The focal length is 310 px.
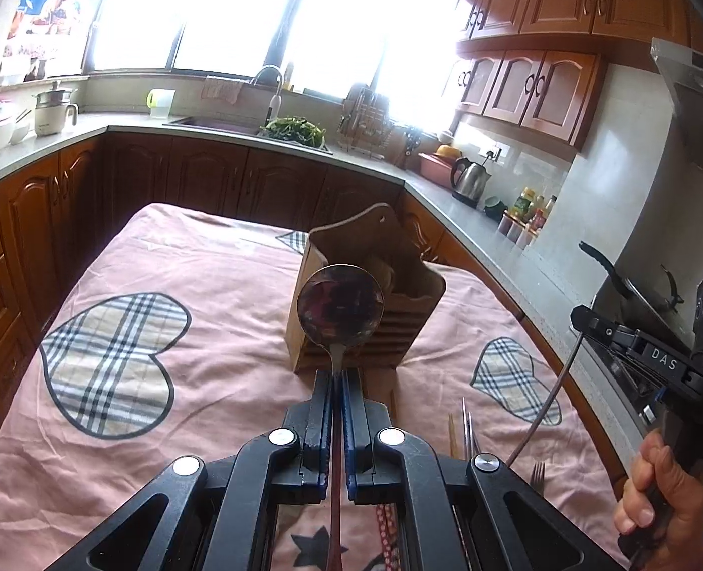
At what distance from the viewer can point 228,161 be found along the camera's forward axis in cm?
117.2

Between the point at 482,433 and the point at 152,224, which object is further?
the point at 152,224

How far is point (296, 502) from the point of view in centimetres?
6.3

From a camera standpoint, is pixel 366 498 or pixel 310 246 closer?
pixel 366 498

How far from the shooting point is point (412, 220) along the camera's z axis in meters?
1.254

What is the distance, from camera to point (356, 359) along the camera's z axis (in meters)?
0.352

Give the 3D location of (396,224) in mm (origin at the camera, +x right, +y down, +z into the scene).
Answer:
(50, -68, 337)

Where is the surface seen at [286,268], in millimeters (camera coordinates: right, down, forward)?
(-105, -27, 494)

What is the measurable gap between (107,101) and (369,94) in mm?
1616

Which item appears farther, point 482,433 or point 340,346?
point 482,433

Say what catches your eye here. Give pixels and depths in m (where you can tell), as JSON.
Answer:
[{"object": "chopstick", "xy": [544, 411]}, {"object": "fork", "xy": [538, 473], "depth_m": 0.284}, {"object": "metal spoon", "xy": [341, 311], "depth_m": 0.115}, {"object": "wooden utensil holder", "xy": [379, 245], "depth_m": 0.341}, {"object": "kettle", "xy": [472, 180], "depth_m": 1.437}]

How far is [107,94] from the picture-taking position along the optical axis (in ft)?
3.871

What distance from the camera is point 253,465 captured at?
0.204ft

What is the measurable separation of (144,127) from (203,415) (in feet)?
4.328

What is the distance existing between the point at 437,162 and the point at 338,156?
0.633m

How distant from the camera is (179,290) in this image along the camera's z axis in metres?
0.363

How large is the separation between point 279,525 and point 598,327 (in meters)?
0.287

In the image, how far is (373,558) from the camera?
0.587 ft
